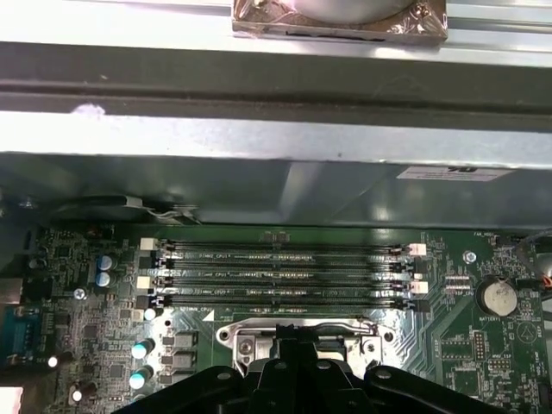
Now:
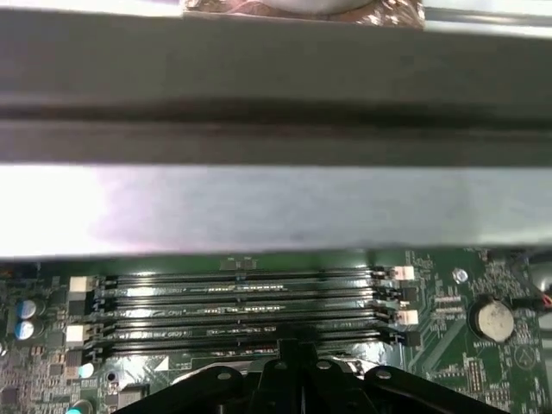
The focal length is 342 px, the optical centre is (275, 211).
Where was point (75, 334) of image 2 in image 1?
[143, 282]
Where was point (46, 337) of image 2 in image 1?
[117, 287]
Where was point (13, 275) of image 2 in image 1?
[96, 234]
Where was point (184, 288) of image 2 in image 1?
[228, 254]
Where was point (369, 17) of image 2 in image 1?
[396, 26]
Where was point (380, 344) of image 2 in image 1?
[395, 311]
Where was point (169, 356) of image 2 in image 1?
[215, 309]
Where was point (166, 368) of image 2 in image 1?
[212, 319]
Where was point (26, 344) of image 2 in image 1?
[102, 292]
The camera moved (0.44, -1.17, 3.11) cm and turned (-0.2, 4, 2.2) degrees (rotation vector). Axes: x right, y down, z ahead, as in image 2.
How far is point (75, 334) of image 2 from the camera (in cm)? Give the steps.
Match in image 1: (143, 282)
Lens distortion: small
With the camera's turn undone = (143, 282) rotated by (0.2, -4, -2.2) degrees = (118, 288)
Disparity in y = 288 − 334 = -46 px
Pixels from centre = 288 − 211 = 77 px
Depth = (focal length × move down − pixels from centre × move ahead) ÷ disparity = (342 × (-1.17) − 77 × 3.11) ÷ (-46) = (-400.14 − 239.47) ÷ (-46) = -639.61 ÷ (-46) = 13.9 cm
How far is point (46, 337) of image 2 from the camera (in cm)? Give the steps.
Match in image 1: (117, 287)
Lens distortion: small
With the camera's turn undone = (117, 287) rotated by (0.2, -4, -2.2) degrees = (90, 295)
Disparity in x = 90 − 46 = 44 px
Pixels from centre = 90 − 275 = -185 px
Depth = (focal length × move right − pixels from centre × move ahead) ÷ disparity = (342 × 0.44 − (-185) × 3.11) ÷ 44 = (150.48 − (-575.35)) ÷ 44 = 725.83 ÷ 44 = 16.5 cm
